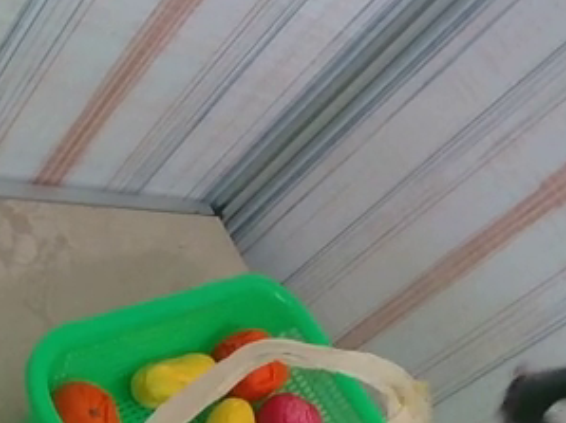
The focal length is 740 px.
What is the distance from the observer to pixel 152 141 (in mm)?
858

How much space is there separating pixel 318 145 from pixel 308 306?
209 millimetres

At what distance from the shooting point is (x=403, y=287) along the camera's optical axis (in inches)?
35.42

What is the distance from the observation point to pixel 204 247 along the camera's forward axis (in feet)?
3.04

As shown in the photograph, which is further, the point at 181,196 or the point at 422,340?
the point at 181,196

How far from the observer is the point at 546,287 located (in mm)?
810

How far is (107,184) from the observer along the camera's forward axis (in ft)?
2.88

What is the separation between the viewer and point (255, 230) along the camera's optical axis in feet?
3.36

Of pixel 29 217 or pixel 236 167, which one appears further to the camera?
pixel 236 167

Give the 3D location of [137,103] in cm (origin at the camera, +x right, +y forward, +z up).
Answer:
(-15.5, 79.1, 11.4)

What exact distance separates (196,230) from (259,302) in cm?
21.0

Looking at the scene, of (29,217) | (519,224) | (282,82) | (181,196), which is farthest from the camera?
(181,196)

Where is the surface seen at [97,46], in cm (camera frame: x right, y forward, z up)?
(-17.3, 69.6, 15.3)

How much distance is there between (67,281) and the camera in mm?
708

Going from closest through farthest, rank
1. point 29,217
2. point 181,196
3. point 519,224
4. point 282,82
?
point 29,217
point 519,224
point 282,82
point 181,196

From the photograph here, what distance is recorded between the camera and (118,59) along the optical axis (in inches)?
28.54

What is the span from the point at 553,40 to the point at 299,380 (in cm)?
44.6

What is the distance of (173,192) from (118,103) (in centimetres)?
21.5

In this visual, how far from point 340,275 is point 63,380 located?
1.519 feet

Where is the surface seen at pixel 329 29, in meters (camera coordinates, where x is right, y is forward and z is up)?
(0.050, 0.862, 0.201)

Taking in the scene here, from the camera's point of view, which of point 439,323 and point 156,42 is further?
point 439,323

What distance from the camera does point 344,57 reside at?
0.92 meters

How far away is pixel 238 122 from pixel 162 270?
0.700ft
